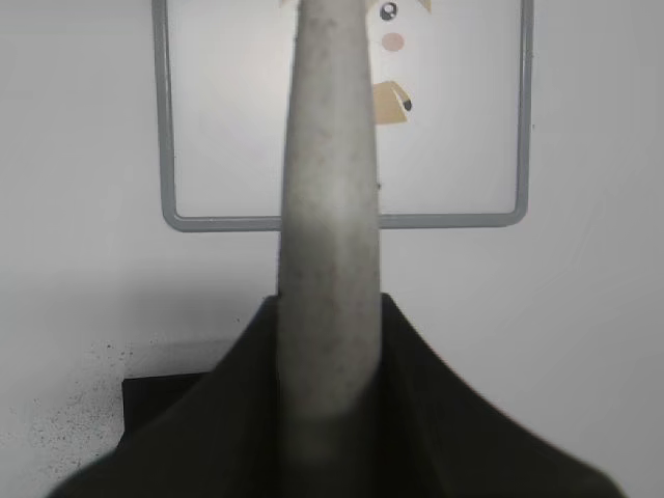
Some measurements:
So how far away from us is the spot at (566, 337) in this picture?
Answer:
13 in
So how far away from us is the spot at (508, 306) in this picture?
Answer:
13 in
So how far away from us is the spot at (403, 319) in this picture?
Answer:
4 in
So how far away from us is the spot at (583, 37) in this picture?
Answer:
12 in
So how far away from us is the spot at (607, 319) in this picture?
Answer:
13 in
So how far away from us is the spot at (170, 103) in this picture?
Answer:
11 in
